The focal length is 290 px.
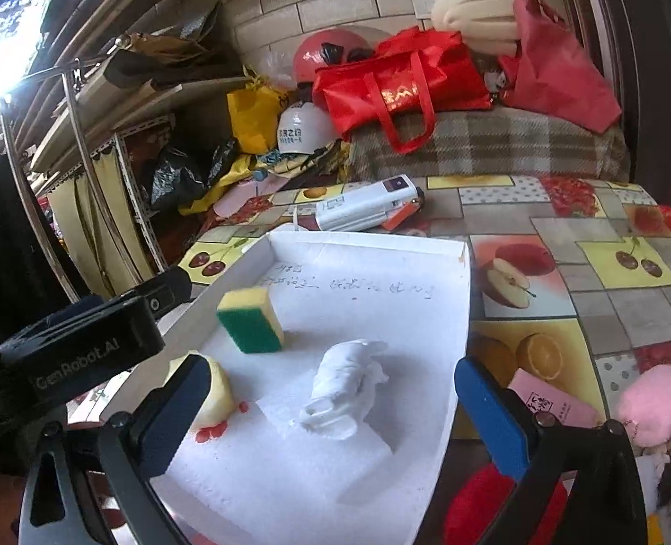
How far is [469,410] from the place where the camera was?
93 millimetres

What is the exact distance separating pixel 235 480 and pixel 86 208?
139.6 cm

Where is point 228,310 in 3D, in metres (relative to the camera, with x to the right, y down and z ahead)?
(-0.086, 0.031, 0.225)

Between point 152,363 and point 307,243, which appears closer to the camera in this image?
point 152,363

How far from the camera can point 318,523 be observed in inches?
5.04

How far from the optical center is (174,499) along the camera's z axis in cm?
13.9

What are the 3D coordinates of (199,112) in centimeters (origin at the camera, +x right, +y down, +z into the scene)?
(-53.9, -63.8, 94.5)

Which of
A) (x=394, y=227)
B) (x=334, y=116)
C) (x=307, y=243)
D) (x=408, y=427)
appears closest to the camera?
(x=408, y=427)

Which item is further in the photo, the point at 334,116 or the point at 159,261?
the point at 159,261

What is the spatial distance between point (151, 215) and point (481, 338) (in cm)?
106.4

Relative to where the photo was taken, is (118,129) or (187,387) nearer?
(187,387)

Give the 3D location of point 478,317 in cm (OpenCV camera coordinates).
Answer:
(13.2, 4.1, 24.5)

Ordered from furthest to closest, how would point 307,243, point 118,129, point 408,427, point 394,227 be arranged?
1. point 118,129
2. point 394,227
3. point 307,243
4. point 408,427

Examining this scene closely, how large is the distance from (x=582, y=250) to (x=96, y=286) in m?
1.90

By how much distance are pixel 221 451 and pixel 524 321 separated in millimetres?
278

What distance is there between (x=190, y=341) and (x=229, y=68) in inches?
37.77

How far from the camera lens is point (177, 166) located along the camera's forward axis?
2.684ft

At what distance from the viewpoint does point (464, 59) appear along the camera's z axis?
486 mm

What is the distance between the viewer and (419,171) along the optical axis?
64.8cm

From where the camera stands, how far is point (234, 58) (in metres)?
0.84

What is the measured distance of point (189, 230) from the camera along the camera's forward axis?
1.07 metres

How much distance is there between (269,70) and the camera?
72.8cm

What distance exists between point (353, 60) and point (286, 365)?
2.479 feet
